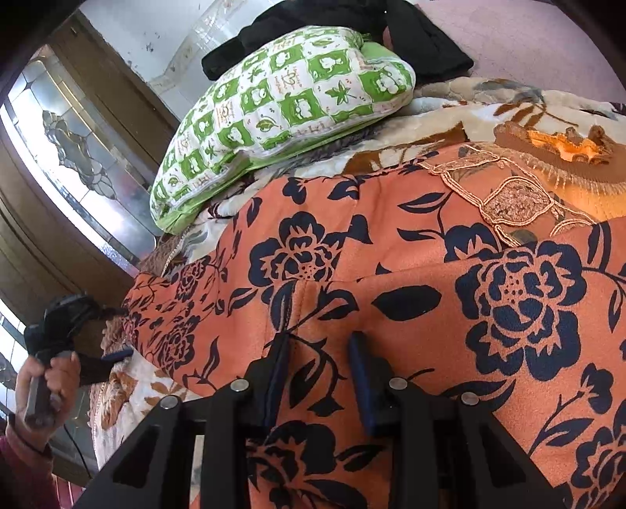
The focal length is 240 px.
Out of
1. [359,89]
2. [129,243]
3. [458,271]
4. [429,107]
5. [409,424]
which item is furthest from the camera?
[129,243]

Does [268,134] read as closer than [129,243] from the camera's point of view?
Yes

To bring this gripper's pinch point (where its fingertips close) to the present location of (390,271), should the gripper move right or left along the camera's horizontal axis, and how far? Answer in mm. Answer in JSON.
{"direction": "right", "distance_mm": 38}

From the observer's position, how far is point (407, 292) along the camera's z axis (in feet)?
0.35

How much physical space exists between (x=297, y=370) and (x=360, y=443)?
46mm

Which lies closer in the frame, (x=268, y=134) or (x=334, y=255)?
(x=334, y=255)

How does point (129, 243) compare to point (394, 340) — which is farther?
point (129, 243)

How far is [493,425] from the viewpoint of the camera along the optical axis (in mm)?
49

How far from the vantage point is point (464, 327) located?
0.280 feet

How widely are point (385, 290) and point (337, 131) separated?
22.2 centimetres

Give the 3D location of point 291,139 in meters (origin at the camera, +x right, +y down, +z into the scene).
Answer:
(-0.032, -0.164, 0.256)

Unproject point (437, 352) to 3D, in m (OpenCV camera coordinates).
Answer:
(0.049, 0.031, 0.087)

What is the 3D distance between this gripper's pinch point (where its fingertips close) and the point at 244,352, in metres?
0.05

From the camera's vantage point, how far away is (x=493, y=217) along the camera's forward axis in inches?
4.18

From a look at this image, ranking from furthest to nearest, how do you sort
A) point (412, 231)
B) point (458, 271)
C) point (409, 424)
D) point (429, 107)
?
point (429, 107) → point (412, 231) → point (458, 271) → point (409, 424)

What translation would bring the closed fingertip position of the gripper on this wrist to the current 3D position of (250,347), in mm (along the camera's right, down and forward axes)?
(-41, 6, 6)

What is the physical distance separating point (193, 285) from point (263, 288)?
15.9 centimetres

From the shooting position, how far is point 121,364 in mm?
270

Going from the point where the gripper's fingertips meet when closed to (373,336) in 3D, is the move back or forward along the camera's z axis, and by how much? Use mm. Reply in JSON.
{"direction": "back", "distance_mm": 25}

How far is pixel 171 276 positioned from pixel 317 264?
322mm

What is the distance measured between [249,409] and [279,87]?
0.29 m

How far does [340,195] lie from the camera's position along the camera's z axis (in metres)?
0.17

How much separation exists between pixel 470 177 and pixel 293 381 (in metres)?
0.16

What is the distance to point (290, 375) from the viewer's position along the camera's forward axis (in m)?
0.11

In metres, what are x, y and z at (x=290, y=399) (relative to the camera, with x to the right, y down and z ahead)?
(-0.013, 0.059, 0.105)

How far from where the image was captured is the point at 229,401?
0.07m

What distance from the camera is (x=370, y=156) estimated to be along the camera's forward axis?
0.712 ft
